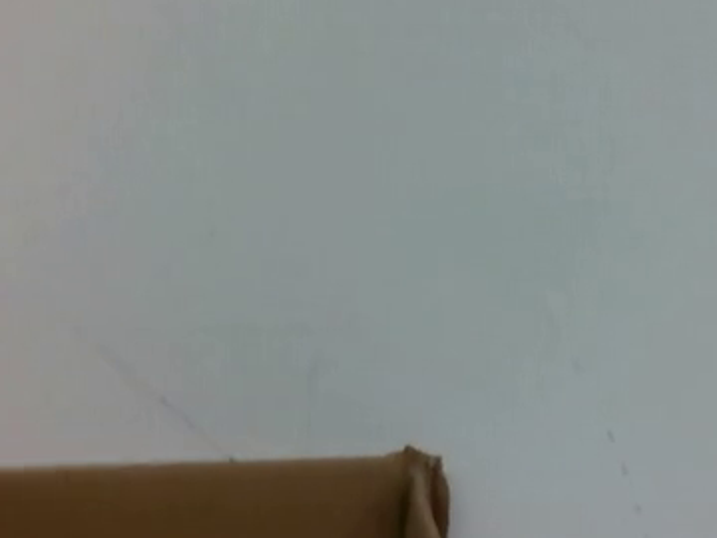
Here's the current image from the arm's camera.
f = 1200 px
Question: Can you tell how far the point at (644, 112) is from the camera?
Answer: approx. 55.9 centimetres

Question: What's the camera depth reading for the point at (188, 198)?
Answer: approx. 60.5 centimetres

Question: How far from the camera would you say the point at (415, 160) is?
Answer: approx. 58.3 centimetres

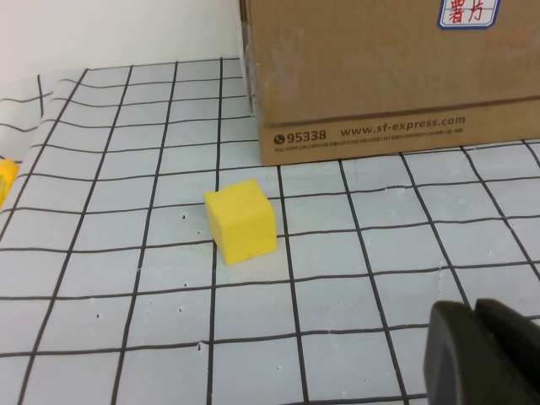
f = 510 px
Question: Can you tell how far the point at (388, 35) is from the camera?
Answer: approx. 33.5 centimetres

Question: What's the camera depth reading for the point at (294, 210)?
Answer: approx. 36.8 centimetres

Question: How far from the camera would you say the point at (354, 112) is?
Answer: approx. 37.6 centimetres

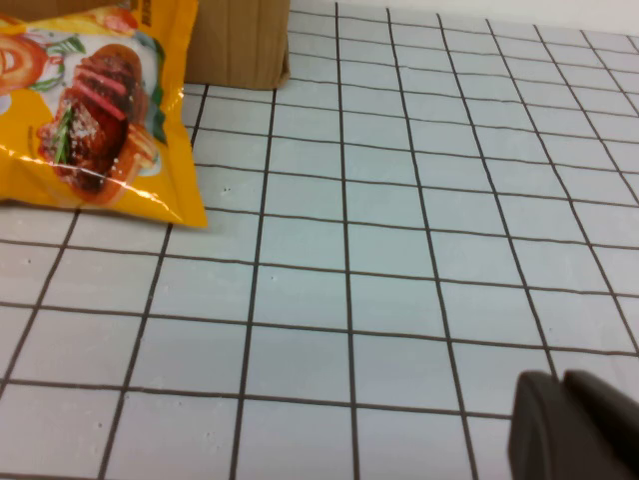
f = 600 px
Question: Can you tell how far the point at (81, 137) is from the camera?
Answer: approx. 27.7 centimetres

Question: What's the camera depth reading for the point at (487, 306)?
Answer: approx. 30.9 centimetres

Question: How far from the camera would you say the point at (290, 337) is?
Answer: approx. 28.0 centimetres

